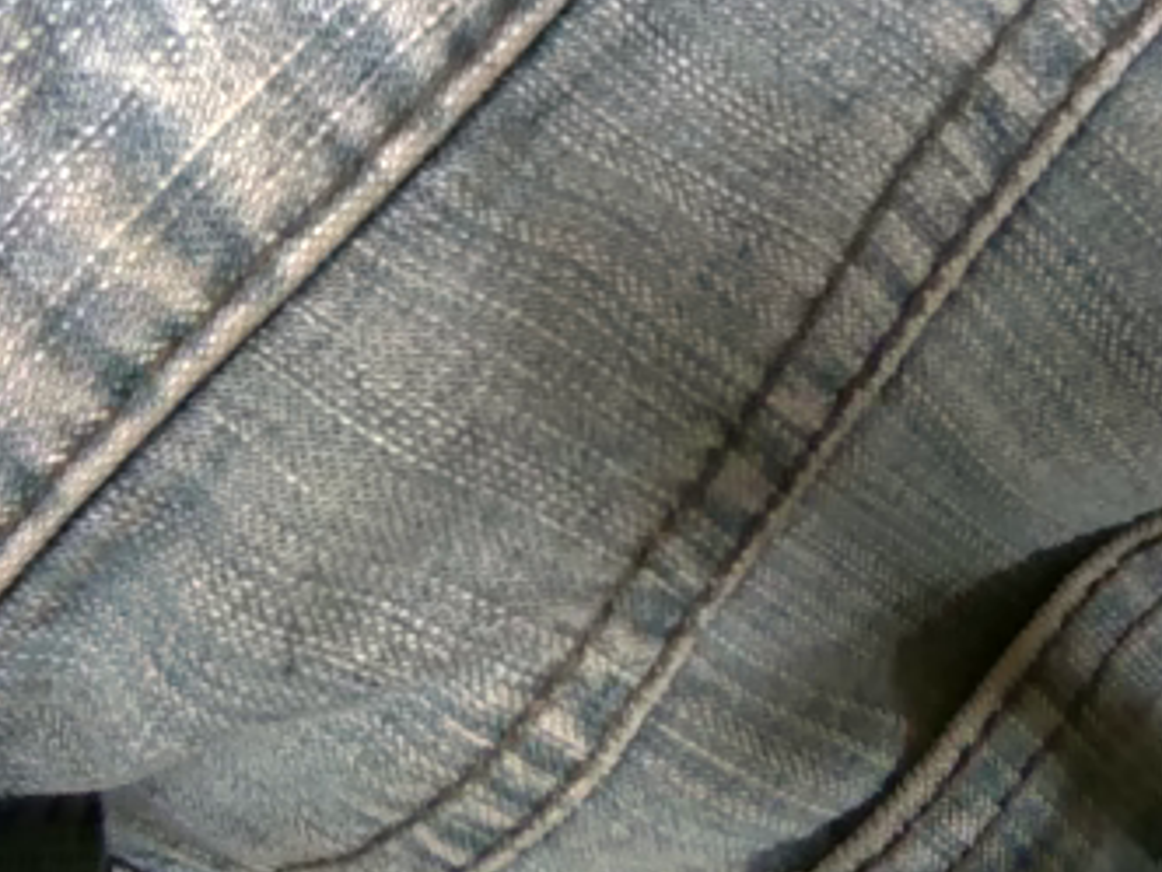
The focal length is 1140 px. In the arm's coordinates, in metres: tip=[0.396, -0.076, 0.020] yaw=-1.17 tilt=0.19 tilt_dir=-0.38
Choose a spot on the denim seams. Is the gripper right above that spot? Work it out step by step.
Denim seams: at (831, 386)
Where the gripper would land: (642, 795)
Offset right in the image ≈ 0.015 m
Offset up in the image ≈ 0.037 m
Image right, in the arm's axes = (cos(yaw), sin(yaw)) = (cos(-1.17), sin(-1.17)) = (0.390, -0.921)
Image up, in the arm's axes = (-sin(yaw), cos(yaw)) = (0.921, 0.390)
Move = offset right × image right + offset up × image up = 0.015 × (0.390, -0.921) + 0.037 × (0.921, 0.390) = (0.040, 0.001) m
New position = tip + move = (0.396, -0.076) + (0.040, 0.001) = (0.436, -0.075) m
Length of the move = √(0.040² + 0.001²) = 0.040 m
Lined up (within 0.02 m)? 0.040 ≥ 0.02, so no
